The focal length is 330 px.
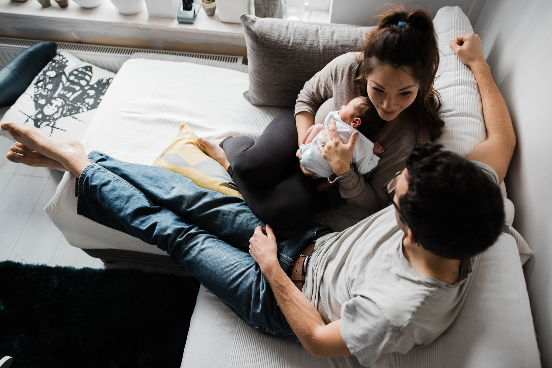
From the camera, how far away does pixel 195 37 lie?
6.76 ft

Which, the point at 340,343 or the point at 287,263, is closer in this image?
the point at 340,343

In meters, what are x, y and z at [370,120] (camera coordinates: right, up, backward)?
(0.34, 0.23, -1.17)

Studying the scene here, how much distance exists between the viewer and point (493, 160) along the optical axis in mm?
1106

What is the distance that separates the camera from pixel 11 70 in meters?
1.87

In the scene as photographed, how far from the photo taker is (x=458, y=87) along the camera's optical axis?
128 cm

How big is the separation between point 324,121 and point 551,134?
29.2 inches

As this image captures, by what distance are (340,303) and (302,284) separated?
20 centimetres

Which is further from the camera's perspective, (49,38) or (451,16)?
(49,38)

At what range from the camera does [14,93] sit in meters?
1.90

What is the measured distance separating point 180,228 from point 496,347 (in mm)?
1026

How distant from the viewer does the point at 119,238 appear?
4.74 feet

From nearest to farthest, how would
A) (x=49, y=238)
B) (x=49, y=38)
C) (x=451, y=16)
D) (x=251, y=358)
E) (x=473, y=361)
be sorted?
(x=473, y=361) < (x=251, y=358) < (x=451, y=16) < (x=49, y=238) < (x=49, y=38)

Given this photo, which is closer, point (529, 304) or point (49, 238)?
point (529, 304)

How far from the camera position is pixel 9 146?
213 centimetres

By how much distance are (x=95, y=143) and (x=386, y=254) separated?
1.41 meters

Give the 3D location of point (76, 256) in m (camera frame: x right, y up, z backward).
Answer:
(-1.09, -0.40, -1.78)

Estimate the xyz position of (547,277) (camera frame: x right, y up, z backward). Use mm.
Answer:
(760, -264, -913)

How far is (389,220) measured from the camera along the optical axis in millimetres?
1027

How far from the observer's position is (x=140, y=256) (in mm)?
1550

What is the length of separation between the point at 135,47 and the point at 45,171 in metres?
0.99

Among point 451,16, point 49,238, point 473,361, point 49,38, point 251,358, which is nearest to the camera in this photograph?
point 473,361

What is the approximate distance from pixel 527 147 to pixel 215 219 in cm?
114
